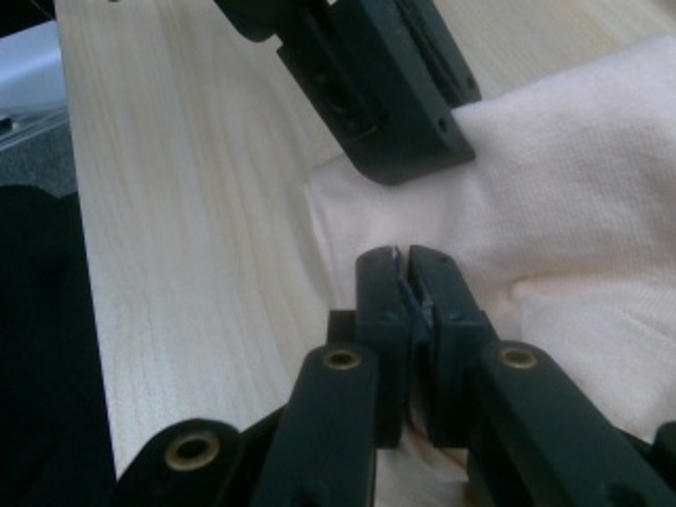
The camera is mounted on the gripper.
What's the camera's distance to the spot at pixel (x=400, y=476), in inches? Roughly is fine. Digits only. 4
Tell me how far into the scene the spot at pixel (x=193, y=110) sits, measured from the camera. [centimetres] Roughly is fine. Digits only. 17
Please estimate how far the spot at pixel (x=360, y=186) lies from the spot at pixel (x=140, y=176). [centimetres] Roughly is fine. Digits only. 9
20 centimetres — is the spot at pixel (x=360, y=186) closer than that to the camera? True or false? True
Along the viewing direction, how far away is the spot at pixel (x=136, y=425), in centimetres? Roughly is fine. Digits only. 12
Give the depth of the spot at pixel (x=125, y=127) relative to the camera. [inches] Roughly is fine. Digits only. 7
